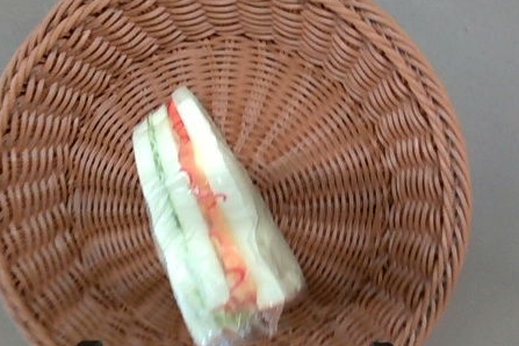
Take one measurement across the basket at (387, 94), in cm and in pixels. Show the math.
Actual span ≈ 28.4 cm
Opposite edges: (18, 50), (428, 332)
Apparent span = √((428 − 18)² + (332 − 50)²) = 498 px
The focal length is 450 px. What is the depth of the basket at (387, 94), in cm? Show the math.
Distance from the camera = focal length × actual span / apparent span = 450 × 28.4 / 498 = 25.7 cm
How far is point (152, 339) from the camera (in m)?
0.312
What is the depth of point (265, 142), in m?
0.302
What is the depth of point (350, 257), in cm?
31.1
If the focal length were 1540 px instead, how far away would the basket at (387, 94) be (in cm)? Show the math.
Distance from the camera = focal length × actual span / apparent span = 1540 × 28.4 / 498 = 87.8 cm
